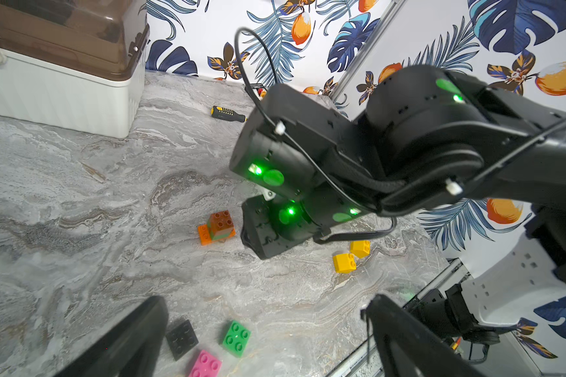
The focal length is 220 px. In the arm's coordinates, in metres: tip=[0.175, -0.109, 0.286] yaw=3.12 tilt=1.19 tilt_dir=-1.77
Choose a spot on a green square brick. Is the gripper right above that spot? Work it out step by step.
Green square brick: at (238, 335)
Where the gripper would land: (185, 352)
Gap right in the image ≈ 0.069 m
Gap up in the image ≈ 0.021 m
Image right, in the arm's axes = (cos(yaw), sin(yaw)) = (cos(3.12), sin(3.12)) = (-1.000, 0.022)
Image up, in the arm's axes = (-sin(yaw), cos(yaw)) = (-0.022, -1.000)
Move = gap right · image right + gap up · image up = 0.069 · (-1.000, 0.022) + 0.021 · (-0.022, -1.000) = (-0.069, -0.019) m
Goal = tip + move = (0.175, -0.109) + (-0.069, -0.019) = (0.106, -0.128) m
Length of the move = √((-0.069)² + (-0.019)²) = 0.072 m
Lined up (within 0.02 m)? 0.072 ≥ 0.02, so no
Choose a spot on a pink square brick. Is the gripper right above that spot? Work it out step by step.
Pink square brick: at (207, 366)
Where the gripper would land: (185, 352)
Gap right in the image ≈ 0.031 m
Gap up in the image ≈ -0.013 m
Image right, in the arm's axes = (cos(yaw), sin(yaw)) = (cos(3.12), sin(3.12)) = (-1.000, 0.022)
Image up, in the arm's axes = (-sin(yaw), cos(yaw)) = (-0.022, -1.000)
Move = gap right · image right + gap up · image up = 0.031 · (-1.000, 0.022) + (-0.013) · (-0.022, -1.000) = (-0.031, 0.014) m
Goal = tip + move = (0.175, -0.109) + (-0.031, 0.014) = (0.144, -0.095) m
Length of the move = √((-0.031)² + 0.014²) = 0.034 m
Lined up (within 0.02 m)? 0.034 ≥ 0.02, so no
